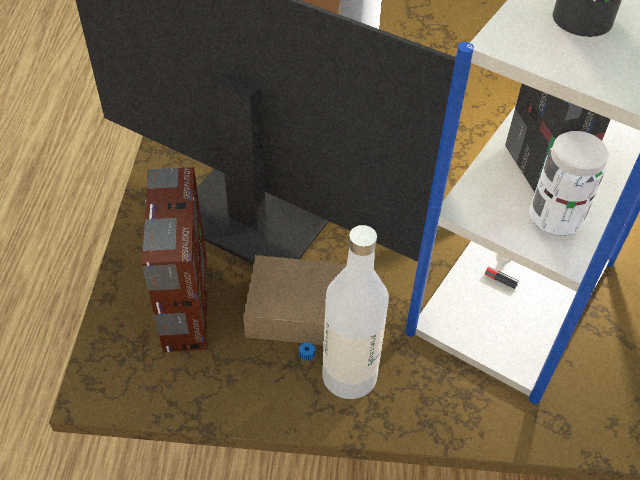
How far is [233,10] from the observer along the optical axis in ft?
3.31

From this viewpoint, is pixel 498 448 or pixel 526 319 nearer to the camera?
pixel 498 448

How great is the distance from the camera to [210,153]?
1244mm

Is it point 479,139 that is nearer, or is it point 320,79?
point 320,79

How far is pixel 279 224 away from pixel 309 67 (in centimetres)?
33.8

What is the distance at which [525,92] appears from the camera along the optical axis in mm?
963

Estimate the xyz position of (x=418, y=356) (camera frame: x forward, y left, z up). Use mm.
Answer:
(1145, -139, -164)

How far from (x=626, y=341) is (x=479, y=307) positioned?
21.5 centimetres

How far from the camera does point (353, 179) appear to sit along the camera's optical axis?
1108 mm

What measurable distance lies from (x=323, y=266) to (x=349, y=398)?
7.66 inches

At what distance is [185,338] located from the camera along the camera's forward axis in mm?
1117

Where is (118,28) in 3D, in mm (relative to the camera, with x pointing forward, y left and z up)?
(1153, 286, 300)

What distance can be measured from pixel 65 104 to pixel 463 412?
2.18m

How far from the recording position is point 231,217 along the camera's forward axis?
1286 mm

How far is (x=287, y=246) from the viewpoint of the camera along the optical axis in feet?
4.11

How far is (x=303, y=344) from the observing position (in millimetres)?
1138

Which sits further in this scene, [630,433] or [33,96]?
[33,96]
